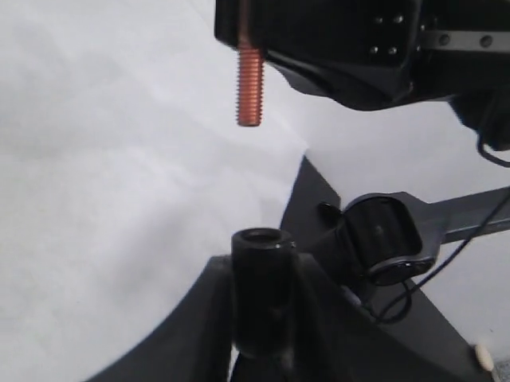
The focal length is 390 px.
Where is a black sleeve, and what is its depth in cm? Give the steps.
Location: (262, 271)
Opposite edges: (263, 228), (263, 356)
Apparent span = 356 - 228 = 128 px
Physical span ≈ 3.5 cm
Distance = focal length · physical span / apparent span = 390 · 3.5 / 128 = 10.7 cm
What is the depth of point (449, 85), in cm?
17.4
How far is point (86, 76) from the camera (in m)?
0.434
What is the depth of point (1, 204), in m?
0.292
